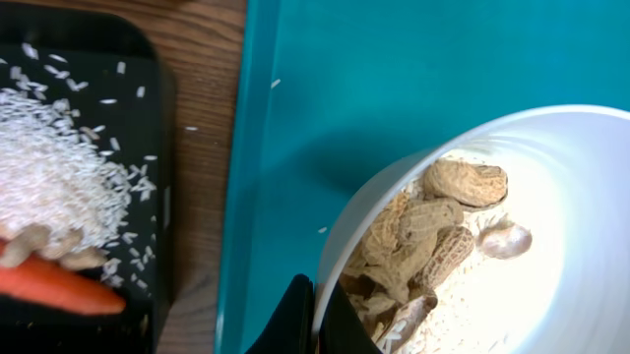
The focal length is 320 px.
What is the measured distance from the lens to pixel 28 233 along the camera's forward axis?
17.7 cm

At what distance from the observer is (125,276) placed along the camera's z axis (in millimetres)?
197

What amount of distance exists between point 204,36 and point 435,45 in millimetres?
137

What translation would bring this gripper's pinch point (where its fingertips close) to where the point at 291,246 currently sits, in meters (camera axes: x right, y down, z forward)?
(-0.014, 0.009, 0.106)

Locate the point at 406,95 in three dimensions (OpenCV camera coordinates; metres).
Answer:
(0.055, -0.050, 0.194)

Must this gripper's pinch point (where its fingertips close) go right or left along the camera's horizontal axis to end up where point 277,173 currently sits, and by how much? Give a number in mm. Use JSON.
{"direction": "left", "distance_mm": 23}

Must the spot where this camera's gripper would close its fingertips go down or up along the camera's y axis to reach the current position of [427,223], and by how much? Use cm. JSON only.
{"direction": "up", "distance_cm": 2.0}

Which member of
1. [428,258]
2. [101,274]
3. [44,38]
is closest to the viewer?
[428,258]

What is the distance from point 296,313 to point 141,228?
161mm

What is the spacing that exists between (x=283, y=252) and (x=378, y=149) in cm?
8.7

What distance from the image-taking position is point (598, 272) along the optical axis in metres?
0.101

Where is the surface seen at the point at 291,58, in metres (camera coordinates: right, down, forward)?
(-0.014, -0.070, 0.187)

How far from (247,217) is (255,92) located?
2.90 inches

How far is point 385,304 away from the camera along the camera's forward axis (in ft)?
0.319

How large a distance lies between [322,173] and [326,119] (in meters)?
0.033

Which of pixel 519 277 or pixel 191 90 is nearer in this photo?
pixel 519 277

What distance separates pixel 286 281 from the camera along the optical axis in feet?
0.671

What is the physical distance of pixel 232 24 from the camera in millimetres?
184

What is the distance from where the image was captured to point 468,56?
7.62 inches

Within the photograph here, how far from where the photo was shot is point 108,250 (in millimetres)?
193

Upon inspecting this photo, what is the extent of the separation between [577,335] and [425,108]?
0.433 ft

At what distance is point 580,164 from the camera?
96mm

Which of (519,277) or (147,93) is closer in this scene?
(519,277)

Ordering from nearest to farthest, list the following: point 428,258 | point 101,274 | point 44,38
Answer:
point 428,258
point 44,38
point 101,274

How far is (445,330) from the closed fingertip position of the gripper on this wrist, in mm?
50

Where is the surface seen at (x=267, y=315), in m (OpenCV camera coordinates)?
(-0.032, 0.089, 0.207)

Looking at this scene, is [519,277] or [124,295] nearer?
[519,277]
